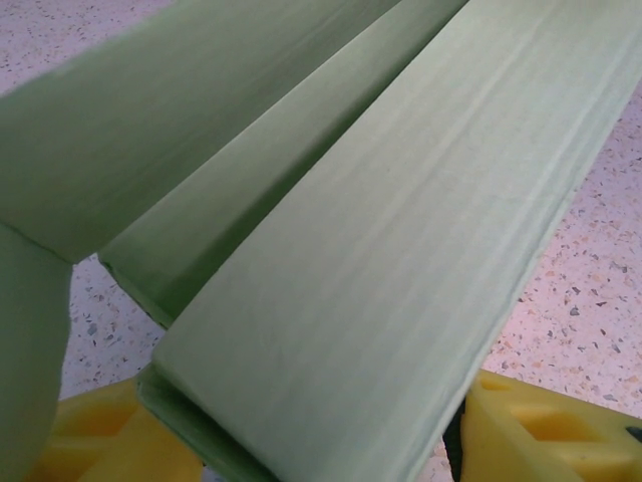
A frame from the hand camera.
Okay, how far behind the surface at (350, 359) does the surface at (560, 289) sit? No need to be exact. 4 inches
What depth does the camera see the surface at (568, 263) at? No need to be exact. 7 inches
Find the distance between the surface at (581, 405) and the camera. No need to be exact. 3 inches
Range to the surface at (634, 127)? No need to be exact. 8 inches
